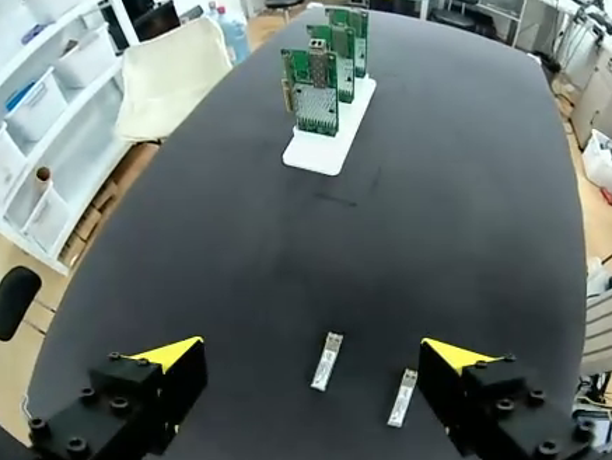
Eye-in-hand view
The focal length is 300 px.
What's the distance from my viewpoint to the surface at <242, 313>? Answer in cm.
Around 29.6 cm.

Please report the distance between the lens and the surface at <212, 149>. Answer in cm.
42.3 cm from the camera.

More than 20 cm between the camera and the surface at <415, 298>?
Yes.

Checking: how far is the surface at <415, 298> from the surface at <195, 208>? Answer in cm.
That's roughly 29.0 cm.

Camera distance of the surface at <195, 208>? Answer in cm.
Its depth is about 37.0 cm.

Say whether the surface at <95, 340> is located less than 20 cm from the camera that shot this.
No.

